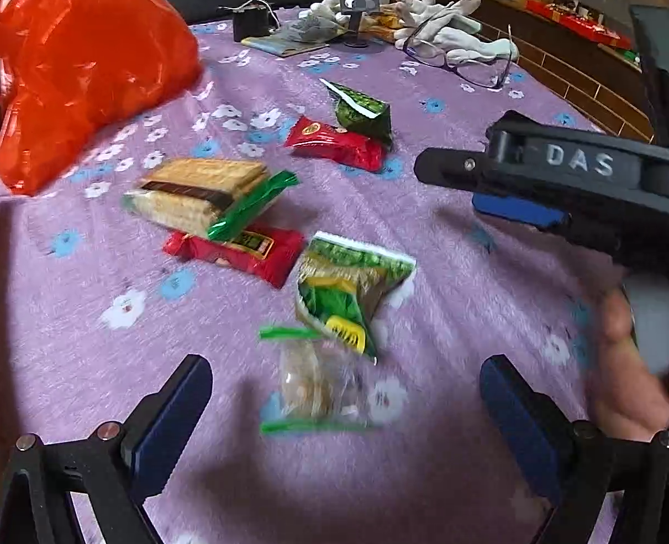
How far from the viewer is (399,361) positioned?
14.4 cm

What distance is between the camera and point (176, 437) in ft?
0.276

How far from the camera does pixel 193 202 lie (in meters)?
0.147

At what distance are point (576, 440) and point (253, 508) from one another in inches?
4.39

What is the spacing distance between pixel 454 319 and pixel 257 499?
120 millimetres

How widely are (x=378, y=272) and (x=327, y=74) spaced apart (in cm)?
27.3

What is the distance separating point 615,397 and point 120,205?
29.7 centimetres

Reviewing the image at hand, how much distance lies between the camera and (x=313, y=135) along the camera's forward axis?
220mm

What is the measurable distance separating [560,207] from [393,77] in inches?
12.05

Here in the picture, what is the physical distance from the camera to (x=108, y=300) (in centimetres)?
15.5

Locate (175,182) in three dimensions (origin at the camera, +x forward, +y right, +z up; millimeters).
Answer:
(170, -89, 49)

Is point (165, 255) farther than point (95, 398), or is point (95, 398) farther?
point (165, 255)

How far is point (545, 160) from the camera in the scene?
8.1cm

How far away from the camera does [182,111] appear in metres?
0.269

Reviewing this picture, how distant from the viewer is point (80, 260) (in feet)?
0.555

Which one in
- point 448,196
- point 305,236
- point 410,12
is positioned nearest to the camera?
point 305,236

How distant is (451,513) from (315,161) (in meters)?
0.218

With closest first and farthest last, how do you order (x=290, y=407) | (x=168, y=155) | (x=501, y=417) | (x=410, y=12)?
(x=501, y=417) → (x=290, y=407) → (x=168, y=155) → (x=410, y=12)

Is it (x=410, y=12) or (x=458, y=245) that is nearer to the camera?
(x=458, y=245)

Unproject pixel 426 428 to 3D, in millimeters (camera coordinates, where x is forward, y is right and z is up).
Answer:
(126, 37, -65)

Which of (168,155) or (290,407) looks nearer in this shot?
(290,407)

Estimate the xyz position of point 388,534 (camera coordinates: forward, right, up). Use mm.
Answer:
(99, 19, -100)

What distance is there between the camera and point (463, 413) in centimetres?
12.9
